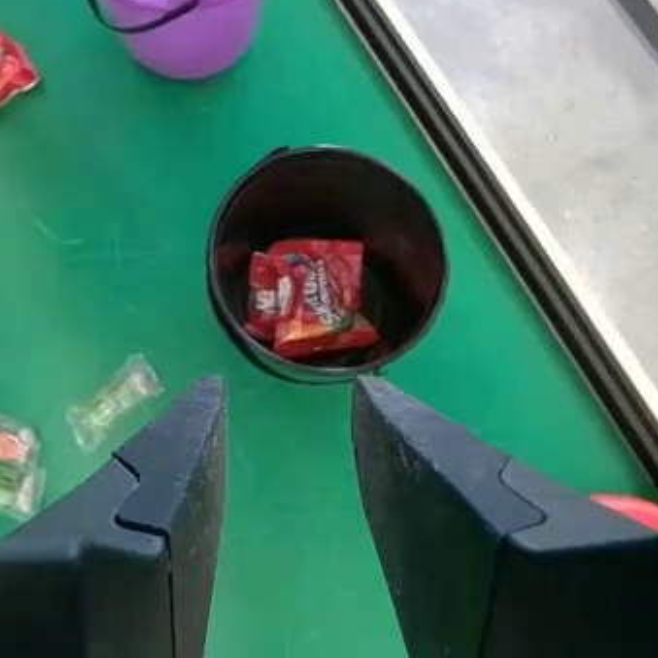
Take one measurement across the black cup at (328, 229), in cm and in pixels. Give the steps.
Actual size ≈ 15.0 cm
Endpoints: (328, 146), (328, 381)
Size in pixels = 381 - 146 = 235 px
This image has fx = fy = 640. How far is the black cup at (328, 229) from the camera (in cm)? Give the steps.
Depth = focal length × actual size / size in pixels = 640 × 15.0 / 235 = 40.9 cm
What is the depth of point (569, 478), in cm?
46.4
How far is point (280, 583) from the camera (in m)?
0.442
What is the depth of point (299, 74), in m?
0.549
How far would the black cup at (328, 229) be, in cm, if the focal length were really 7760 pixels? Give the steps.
Depth = focal length × actual size / size in pixels = 7760 × 15.0 / 235 = 495.3 cm
